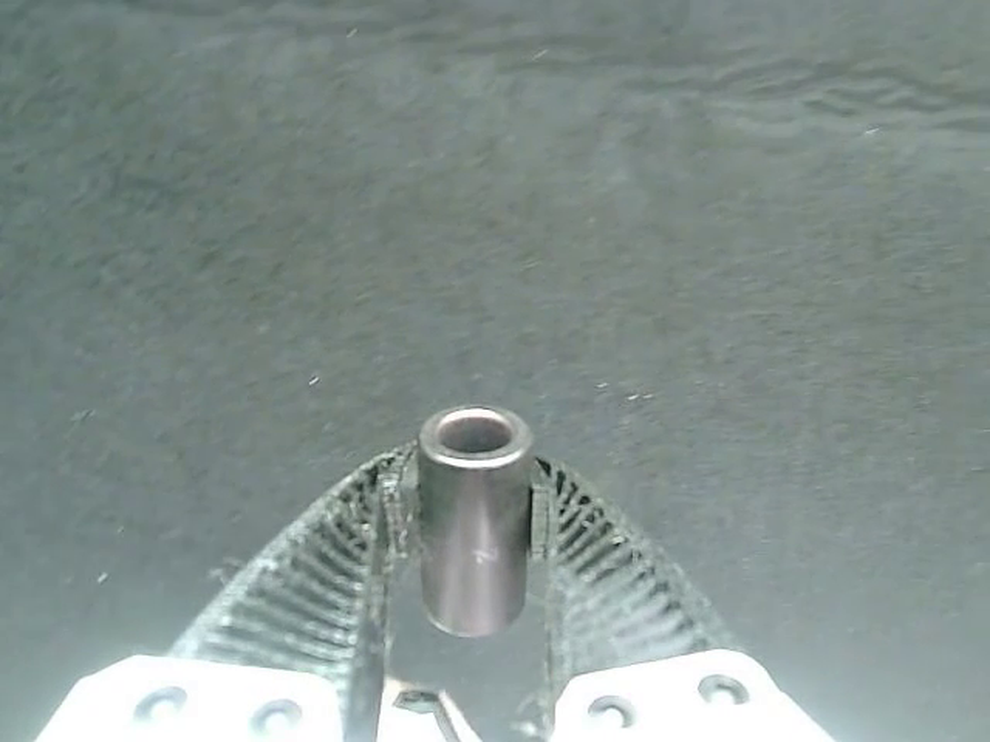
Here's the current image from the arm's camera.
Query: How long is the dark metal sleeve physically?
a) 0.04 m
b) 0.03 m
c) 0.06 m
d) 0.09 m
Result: a
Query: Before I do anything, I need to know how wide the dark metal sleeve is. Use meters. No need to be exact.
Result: 0.02 m
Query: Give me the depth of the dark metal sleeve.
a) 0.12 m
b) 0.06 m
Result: a
